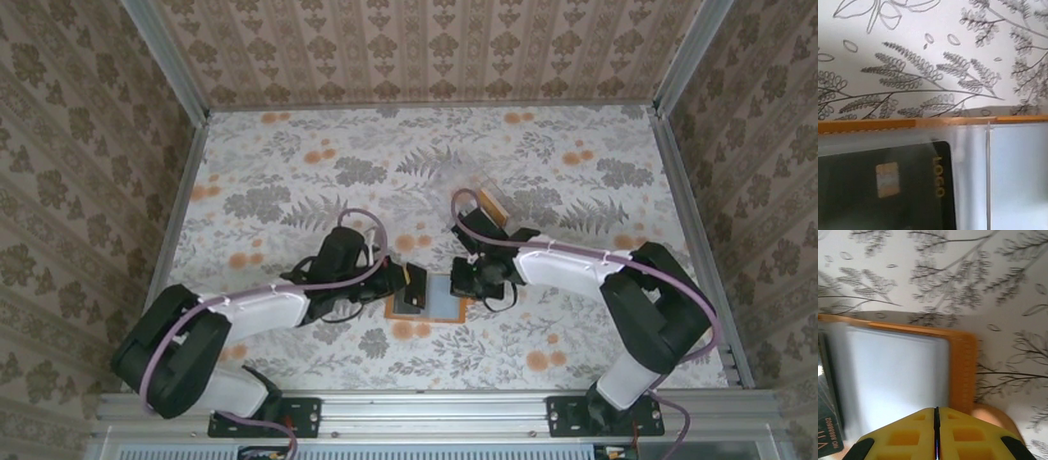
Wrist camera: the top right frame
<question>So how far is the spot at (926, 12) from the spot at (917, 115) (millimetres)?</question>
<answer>approximately 42 mm</answer>
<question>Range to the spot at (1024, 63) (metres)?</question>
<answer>approximately 0.190 m</answer>
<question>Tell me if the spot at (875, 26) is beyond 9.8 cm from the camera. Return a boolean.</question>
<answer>true</answer>
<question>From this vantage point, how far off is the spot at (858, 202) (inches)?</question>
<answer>approximately 4.6 in</answer>
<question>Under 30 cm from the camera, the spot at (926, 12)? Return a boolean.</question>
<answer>true</answer>
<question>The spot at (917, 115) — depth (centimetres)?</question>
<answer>approximately 14.6 cm</answer>
